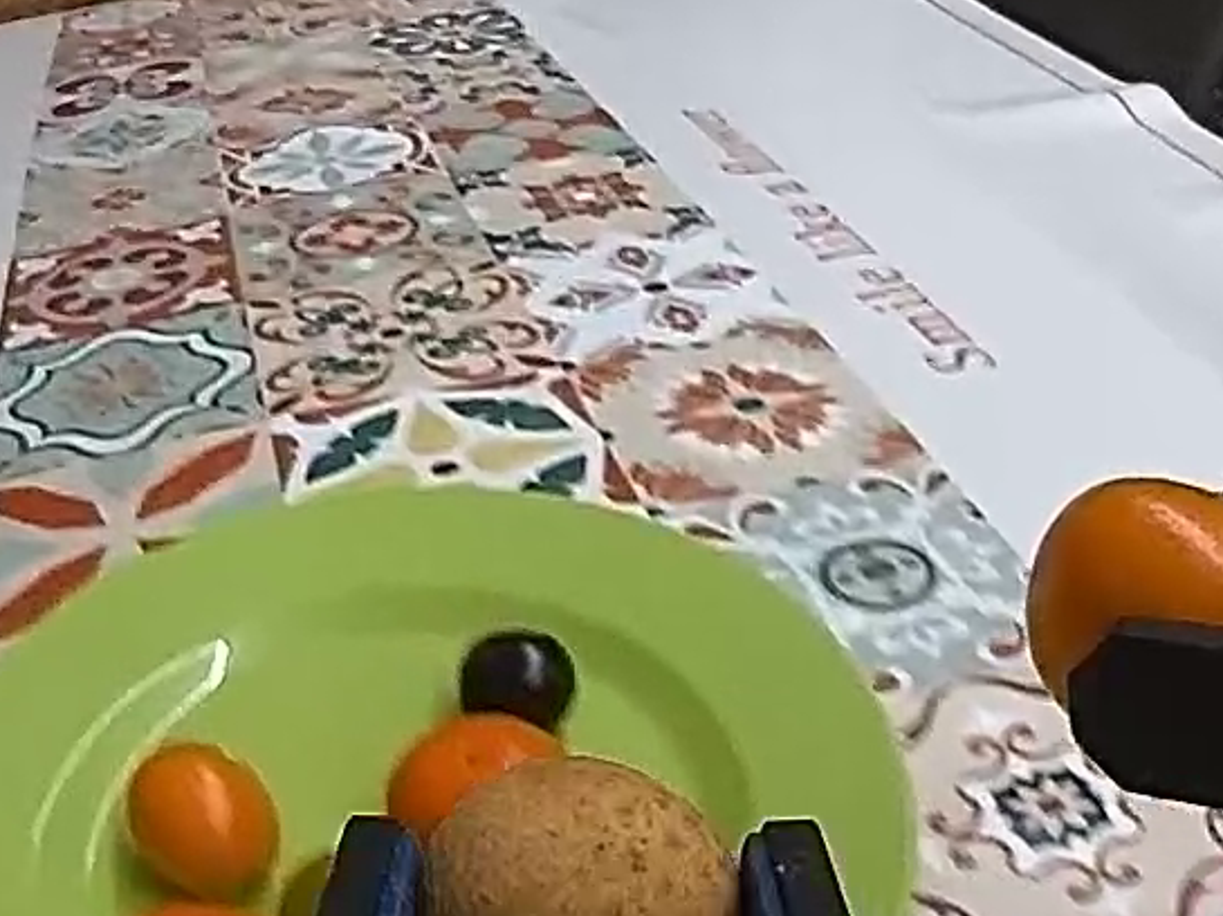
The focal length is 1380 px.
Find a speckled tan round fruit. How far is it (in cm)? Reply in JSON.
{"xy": [575, 892], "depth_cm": 11.1}
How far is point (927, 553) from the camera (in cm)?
36.9
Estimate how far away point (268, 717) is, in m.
0.319
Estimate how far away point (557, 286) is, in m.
0.505
